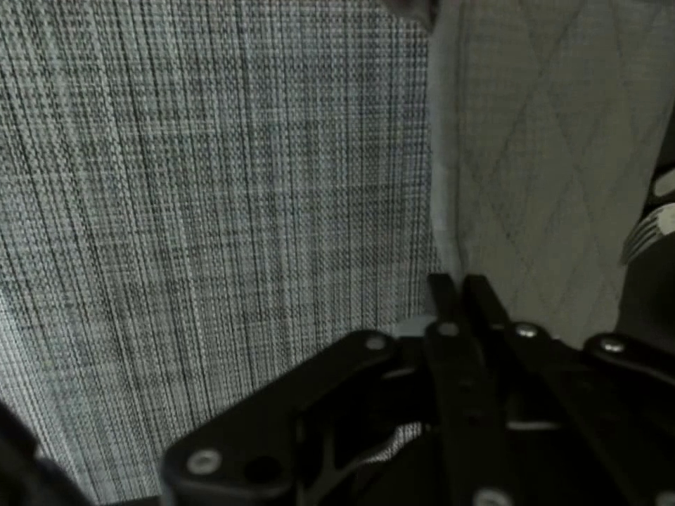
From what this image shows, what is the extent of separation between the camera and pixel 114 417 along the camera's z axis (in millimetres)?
291

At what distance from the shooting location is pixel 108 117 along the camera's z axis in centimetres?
22.7

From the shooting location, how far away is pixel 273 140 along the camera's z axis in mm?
246

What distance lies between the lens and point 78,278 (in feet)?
0.833

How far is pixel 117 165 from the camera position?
23.6cm

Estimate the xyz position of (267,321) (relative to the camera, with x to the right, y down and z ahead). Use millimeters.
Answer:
(-38, 38, 286)

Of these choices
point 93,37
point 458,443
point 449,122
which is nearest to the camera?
point 458,443

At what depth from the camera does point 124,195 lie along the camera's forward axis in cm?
24.2

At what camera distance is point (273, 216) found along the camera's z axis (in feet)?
0.859

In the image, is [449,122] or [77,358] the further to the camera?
[77,358]

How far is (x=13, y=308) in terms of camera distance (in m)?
0.254

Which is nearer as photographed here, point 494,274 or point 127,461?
point 494,274

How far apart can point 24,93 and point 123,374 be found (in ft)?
0.478

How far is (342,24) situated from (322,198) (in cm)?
8.2

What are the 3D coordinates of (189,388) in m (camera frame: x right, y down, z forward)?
(-0.083, 0.076, 0.293)

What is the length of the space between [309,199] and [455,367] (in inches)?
6.70

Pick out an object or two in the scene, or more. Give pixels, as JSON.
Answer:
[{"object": "grey potholder", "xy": [554, 161]}]

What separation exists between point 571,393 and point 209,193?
19.6 centimetres
